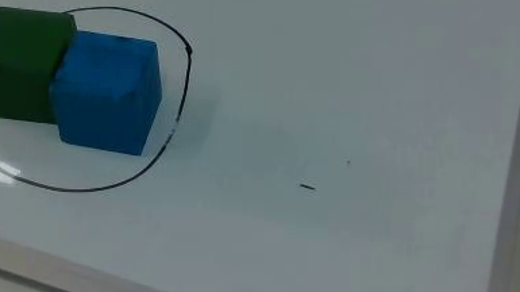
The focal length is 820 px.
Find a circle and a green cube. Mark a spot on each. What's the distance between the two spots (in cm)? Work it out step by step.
Circle: pixel (79, 185), depth ~ 47.4 cm
Green cube: pixel (20, 62), depth ~ 46.9 cm
Difference in the image plane ~ 7.7 cm
Depth difference = 47.4 - 46.9 = 0.5 cm
Distance = sqrt(difference in the image plane**2 + depth difference**2) = sqrt(7.7**2 + 0.5**2) = 7.7 cm
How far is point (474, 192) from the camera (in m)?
0.46
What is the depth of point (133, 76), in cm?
45.8
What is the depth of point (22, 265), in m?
0.44
